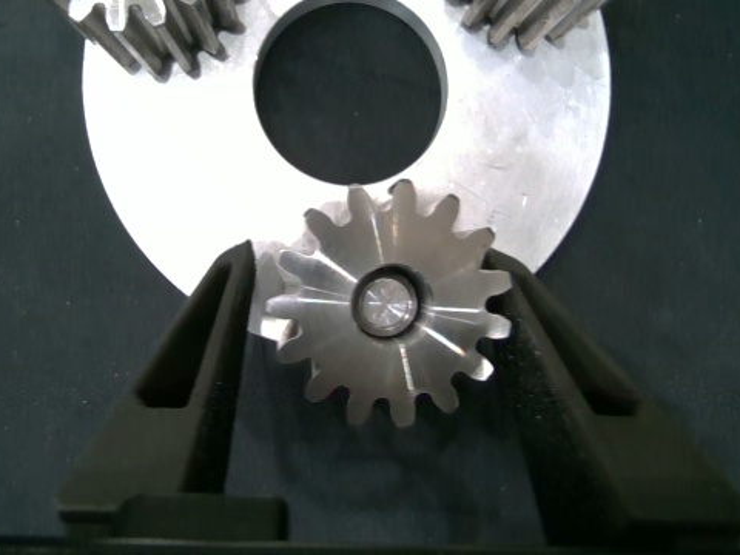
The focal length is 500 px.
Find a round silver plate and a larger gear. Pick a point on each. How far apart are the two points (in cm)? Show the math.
Round silver plate: at (207, 191), depth ≈ 13.0 cm
Larger gear: at (392, 287), depth ≈ 10.4 cm
Difference across the image ≈ 5.1 cm
Depth difference = 13.0 - 10.4 = 2.6 cm
Distance = sqrt(difference across the image^2 + depth difference^2) = sqrt(5.1^2 + 2.6^2) = 5.7 cm
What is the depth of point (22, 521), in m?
0.140
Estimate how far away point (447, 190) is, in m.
0.132
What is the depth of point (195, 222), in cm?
13.1
